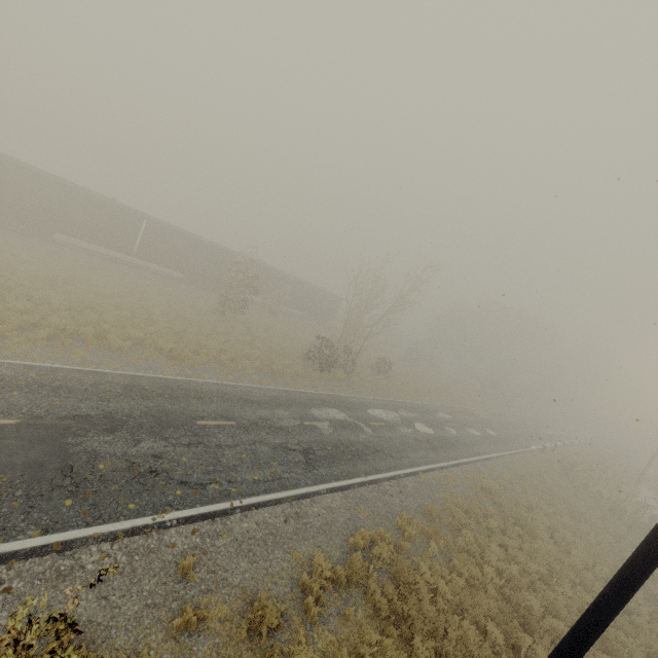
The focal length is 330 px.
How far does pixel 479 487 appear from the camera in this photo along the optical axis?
17078 mm

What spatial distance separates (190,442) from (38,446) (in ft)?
12.1

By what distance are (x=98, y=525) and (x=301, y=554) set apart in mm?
4716

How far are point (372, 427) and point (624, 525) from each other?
60.8 feet

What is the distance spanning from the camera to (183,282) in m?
33.6

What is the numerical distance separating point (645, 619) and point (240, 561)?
49.2 feet

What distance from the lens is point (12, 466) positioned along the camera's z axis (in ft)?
23.3

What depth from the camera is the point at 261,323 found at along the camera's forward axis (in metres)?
32.9

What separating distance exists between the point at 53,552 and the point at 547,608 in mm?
13528

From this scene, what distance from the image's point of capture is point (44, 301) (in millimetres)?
15570

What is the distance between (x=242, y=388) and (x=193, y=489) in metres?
7.61

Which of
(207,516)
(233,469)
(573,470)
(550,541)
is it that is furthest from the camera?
(573,470)

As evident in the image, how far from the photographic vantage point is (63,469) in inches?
298

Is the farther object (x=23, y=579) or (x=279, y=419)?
(x=279, y=419)

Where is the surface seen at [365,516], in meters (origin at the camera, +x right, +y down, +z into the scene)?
(1.23, 6.30, 11.05)

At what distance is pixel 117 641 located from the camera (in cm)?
531

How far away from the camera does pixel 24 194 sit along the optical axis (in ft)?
76.4

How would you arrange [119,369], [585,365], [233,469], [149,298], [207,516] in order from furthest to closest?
[585,365]
[149,298]
[119,369]
[233,469]
[207,516]

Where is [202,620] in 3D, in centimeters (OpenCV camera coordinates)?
(-235, 541, 610)

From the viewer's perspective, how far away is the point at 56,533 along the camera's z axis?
20.6 feet

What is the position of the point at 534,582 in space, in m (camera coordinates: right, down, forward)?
(7.18, 8.88, 11.52)

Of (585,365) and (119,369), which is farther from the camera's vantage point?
(585,365)

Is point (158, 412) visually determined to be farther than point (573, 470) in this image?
No
